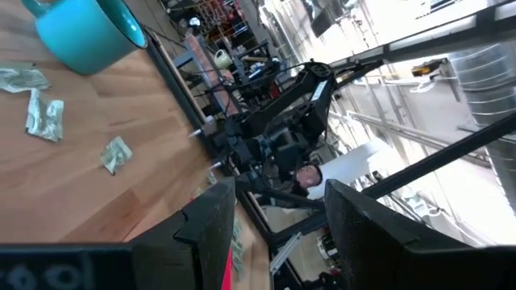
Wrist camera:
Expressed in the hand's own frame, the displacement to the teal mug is 0.23m to the left, 0.08m up and 0.27m forward.
